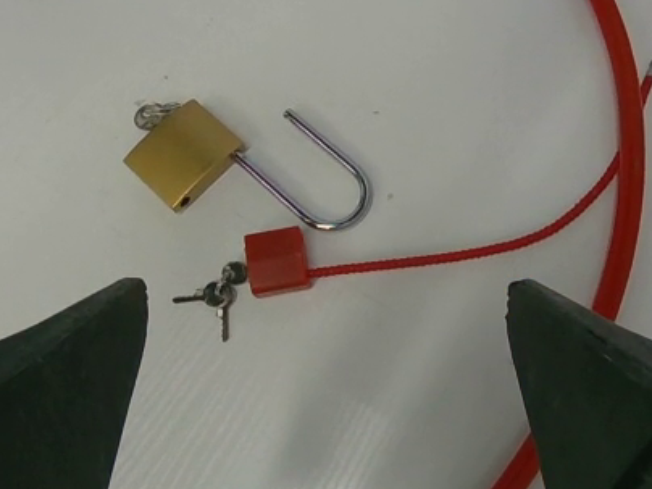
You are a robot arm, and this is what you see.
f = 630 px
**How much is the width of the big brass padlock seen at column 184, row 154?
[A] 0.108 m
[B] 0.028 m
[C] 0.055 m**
C

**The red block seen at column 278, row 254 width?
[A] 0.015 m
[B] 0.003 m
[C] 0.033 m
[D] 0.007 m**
C

